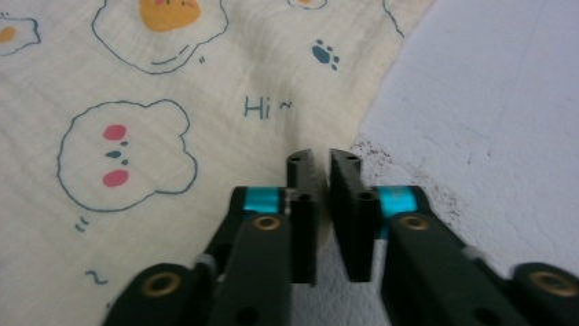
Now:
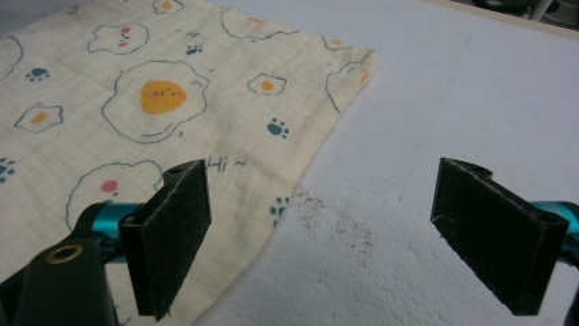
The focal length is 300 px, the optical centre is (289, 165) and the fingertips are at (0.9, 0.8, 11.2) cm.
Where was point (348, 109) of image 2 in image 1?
[414, 32]
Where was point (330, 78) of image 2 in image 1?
out of view
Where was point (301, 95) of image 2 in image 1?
[351, 11]
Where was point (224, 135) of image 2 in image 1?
[259, 63]
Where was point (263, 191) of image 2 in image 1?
[316, 142]
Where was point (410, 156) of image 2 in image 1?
[499, 97]
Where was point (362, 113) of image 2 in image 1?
[432, 38]
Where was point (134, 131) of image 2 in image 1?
[140, 56]
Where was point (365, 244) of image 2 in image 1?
[449, 213]
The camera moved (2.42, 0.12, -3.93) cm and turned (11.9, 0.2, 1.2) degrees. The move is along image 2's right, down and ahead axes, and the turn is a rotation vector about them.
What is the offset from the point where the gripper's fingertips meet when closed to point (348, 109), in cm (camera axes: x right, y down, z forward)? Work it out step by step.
Match in image 1: (414, 32)
Lens distortion: small
With the camera's turn undone = (414, 32) rotated by (-11.9, -0.2, -1.2) degrees = (403, 99)
Parallax in x = 403 - 348 = 55 px
Pixels from centre = 403 - 289 = 114 px
Depth = (focal length * move right - pixels from centre * move ahead) / parallax = (300 * 2.42 - 114 * (-3.93)) / 55 = (726 - (-448.02)) / 55 = 1174.02 / 55 = 21.3 cm
Right of the camera = (x - centre x) * depth / focal length = (348 - 289) * 21.3 / 300 = 4.2 cm
Down from the camera = (y - centre y) * depth / focal length = (109 - 165) * 21.3 / 300 = -4.0 cm
Offset = (right, down, depth) - fingertips = (4.2, -4.0, 21.3) - (0.9, 0.8, 11.2) = (3.3, -4.8, 10.1) cm
Would closing now pinch that exact spot? no
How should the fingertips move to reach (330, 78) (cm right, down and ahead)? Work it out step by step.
Match in image 1: out of view, so can't triangulate
Depth by eye: about 23.2 cm
Right of the camera = (x - centre x) * depth / focal length = (330 - 289) * 23.2 / 300 = 3.2 cm
Down from the camera = (y - centre y) * depth / focal length = (78 - 165) * 23.2 / 300 = -6.7 cm
Offset = (right, down, depth) - fingertips = (3.2, -6.7, 23.2) - (0.9, 0.8, 11.2) = (2.3, -7.5, 12.0) cm
Would closing now pinch that exact spot? no
